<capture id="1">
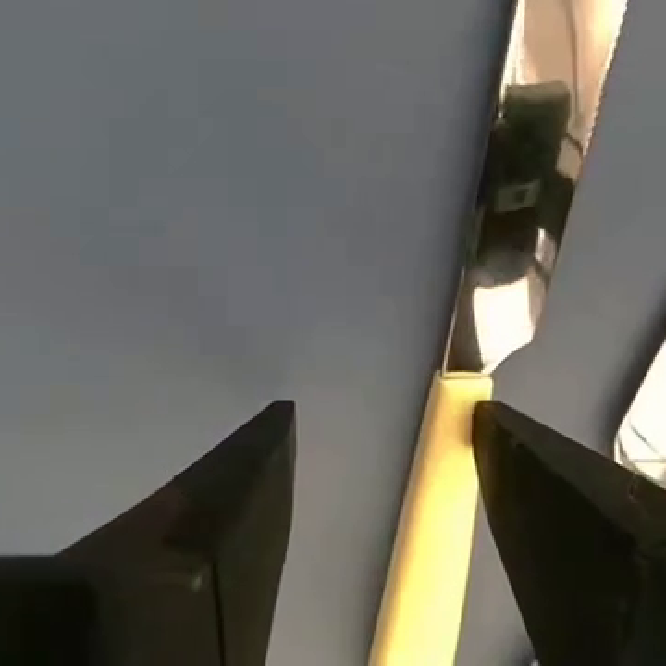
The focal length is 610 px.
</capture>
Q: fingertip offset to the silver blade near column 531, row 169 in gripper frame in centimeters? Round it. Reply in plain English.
2 centimetres to the right, 5 centimetres up and 1 centimetre back in the gripper frame.
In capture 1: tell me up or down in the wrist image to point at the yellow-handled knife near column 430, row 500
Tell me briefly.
Down, in the camera frame.
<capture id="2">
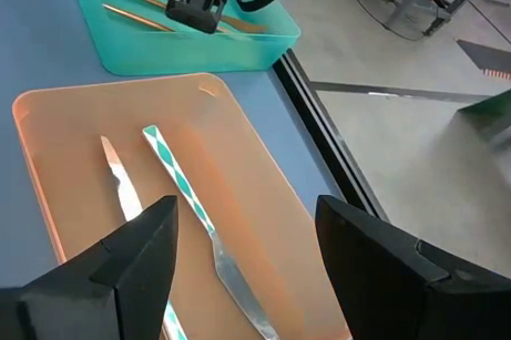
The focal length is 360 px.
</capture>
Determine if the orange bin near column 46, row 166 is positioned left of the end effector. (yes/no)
yes
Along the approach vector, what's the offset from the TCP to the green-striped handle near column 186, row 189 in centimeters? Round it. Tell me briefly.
Still 20 centimetres.
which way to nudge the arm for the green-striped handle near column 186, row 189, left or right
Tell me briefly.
Left, I think.
